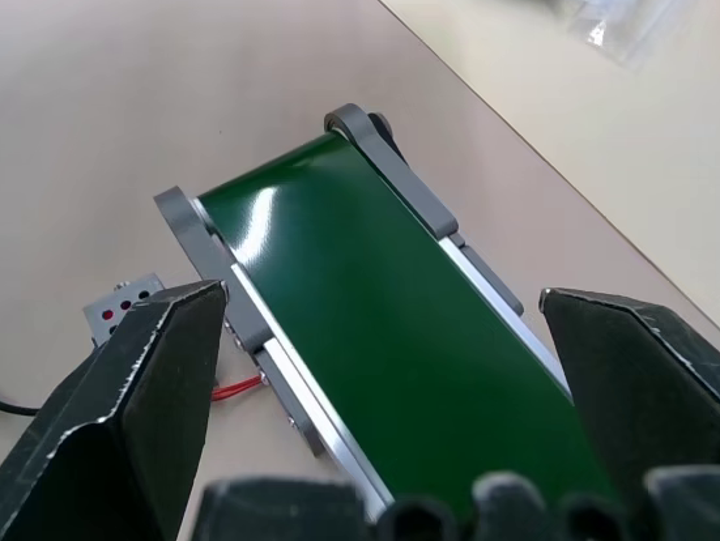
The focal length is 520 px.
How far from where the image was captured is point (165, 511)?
0.067 m

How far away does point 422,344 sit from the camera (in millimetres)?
214

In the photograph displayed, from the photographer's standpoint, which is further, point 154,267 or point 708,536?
point 154,267

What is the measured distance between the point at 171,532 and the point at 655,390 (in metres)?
0.068

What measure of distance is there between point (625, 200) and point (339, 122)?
0.651 ft

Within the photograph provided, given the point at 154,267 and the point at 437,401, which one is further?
the point at 154,267

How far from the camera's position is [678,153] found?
0.356 m

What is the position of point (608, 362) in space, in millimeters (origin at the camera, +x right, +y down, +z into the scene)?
(39, 15, 82)

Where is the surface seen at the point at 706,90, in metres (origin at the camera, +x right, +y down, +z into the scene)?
(0.256, -0.133, 0.383)

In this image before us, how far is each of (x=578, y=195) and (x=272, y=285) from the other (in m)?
0.220

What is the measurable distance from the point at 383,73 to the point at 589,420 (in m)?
0.340

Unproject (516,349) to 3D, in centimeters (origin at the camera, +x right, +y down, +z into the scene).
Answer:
(6.5, 3.3, 21.4)

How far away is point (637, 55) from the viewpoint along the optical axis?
399mm

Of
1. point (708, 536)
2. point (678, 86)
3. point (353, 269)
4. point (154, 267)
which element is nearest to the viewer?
point (708, 536)

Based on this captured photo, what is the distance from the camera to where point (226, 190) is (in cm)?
24.9

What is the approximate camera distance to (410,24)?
40.9cm

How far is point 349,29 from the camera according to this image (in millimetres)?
403

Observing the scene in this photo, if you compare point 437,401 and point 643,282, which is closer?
point 437,401

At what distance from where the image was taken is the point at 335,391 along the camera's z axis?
0.204 m

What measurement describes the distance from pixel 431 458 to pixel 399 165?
0.134 metres

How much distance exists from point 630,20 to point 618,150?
0.138 metres

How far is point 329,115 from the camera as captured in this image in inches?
10.68

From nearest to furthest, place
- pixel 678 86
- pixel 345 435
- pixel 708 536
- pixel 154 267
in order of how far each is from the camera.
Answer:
pixel 708 536 < pixel 345 435 < pixel 154 267 < pixel 678 86
